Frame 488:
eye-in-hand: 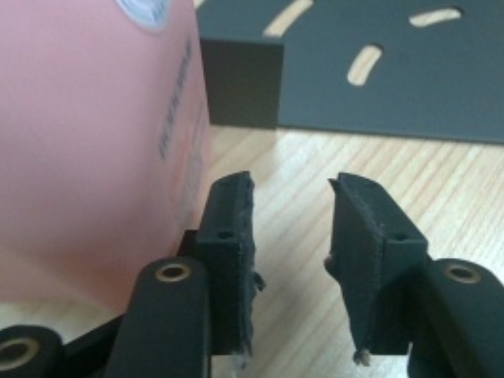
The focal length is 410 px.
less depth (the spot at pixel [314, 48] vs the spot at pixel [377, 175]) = The spot at pixel [377, 175].
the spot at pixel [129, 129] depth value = 7.4cm.
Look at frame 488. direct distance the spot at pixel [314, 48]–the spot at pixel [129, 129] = 11.8cm.
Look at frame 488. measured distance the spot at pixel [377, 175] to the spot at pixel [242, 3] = 10.2cm.
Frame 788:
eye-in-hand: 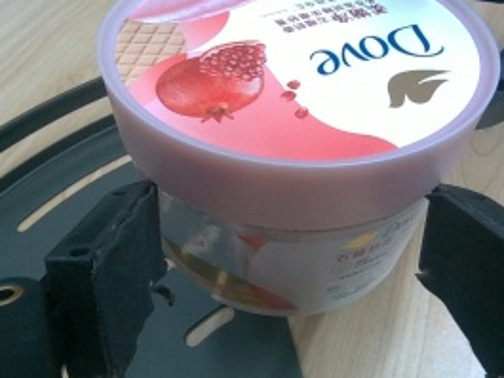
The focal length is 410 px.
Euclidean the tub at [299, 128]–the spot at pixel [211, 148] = 1.6cm.
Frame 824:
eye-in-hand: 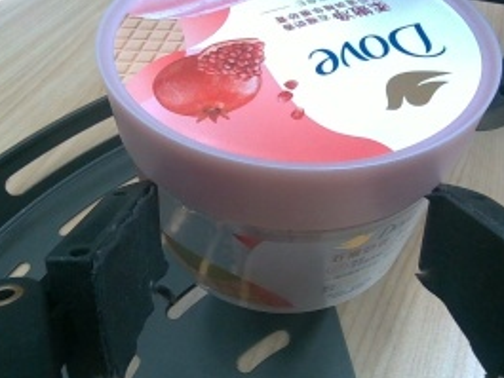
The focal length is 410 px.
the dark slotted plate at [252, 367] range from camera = 17.1cm.
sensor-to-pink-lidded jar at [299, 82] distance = 8.1cm.
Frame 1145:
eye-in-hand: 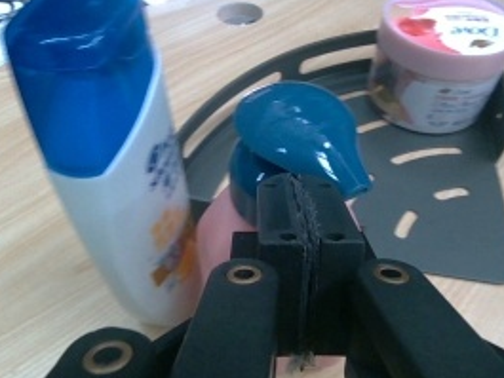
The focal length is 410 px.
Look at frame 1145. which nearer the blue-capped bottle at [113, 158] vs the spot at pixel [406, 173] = The blue-capped bottle at [113, 158].
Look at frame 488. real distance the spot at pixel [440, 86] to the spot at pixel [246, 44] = 8.5cm.
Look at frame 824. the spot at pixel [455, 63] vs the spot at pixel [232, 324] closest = The spot at pixel [455, 63].
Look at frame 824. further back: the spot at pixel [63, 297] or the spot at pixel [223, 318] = The spot at pixel [223, 318].
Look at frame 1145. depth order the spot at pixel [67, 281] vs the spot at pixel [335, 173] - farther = The spot at pixel [67, 281].
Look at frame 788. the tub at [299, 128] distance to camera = 7.5cm.
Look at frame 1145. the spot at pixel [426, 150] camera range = 31.0cm.
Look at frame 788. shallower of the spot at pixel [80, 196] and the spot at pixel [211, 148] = The spot at pixel [211, 148].
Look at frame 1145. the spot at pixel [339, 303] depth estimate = 8.3cm.
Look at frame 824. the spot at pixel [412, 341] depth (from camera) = 17.3cm.
